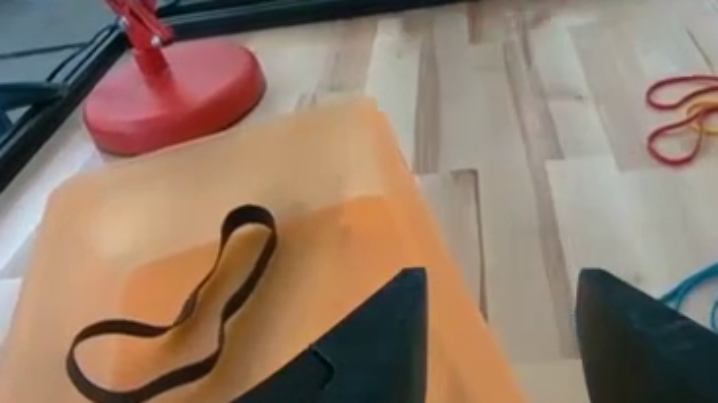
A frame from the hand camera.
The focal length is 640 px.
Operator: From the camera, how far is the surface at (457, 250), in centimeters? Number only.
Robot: 35.7
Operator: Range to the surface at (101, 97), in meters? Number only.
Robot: 0.554
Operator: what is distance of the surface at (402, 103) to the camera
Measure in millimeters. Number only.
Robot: 495
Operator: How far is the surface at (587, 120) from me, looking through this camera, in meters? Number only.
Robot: 0.425
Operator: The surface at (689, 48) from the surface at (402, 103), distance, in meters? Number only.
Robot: 0.231
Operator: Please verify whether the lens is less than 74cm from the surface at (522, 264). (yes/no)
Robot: yes
